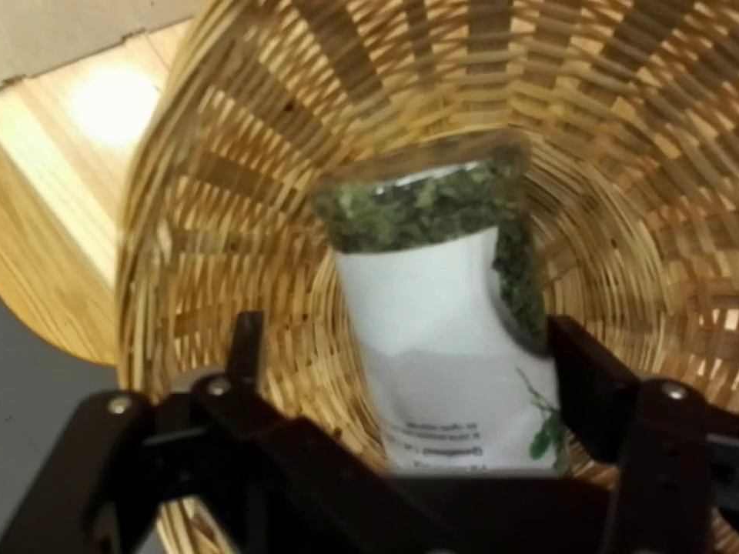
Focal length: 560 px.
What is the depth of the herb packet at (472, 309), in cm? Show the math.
Physical span: about 4.6 cm
Opposite edges: (350, 327), (542, 300)
Span in pixels = sqrt((542 - 350)^2 + (327 - 300)^2) = 194 px
Depth = focal length * physical span / span in pixels = 560 * 4.6 / 194 = 13.3 cm
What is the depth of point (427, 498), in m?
0.09
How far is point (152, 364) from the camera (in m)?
0.14
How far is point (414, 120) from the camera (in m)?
0.15
